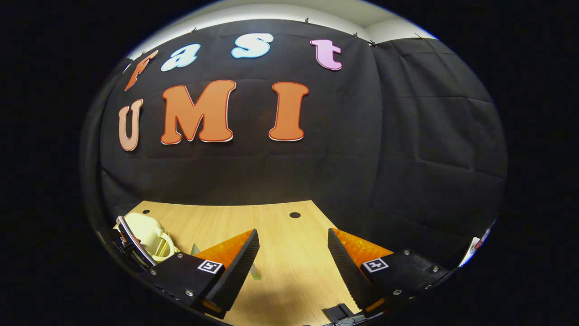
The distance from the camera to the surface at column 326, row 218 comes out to 0.587 meters.
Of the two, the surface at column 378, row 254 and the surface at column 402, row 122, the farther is the surface at column 402, row 122.
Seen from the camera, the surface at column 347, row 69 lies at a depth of 0.568 meters.
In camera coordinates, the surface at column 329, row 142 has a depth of 0.683 meters.
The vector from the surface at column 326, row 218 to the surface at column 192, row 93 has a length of 0.858 meters.
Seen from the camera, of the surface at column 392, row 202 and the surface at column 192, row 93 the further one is the surface at column 392, row 202.
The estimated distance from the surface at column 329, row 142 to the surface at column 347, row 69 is 0.494 meters.
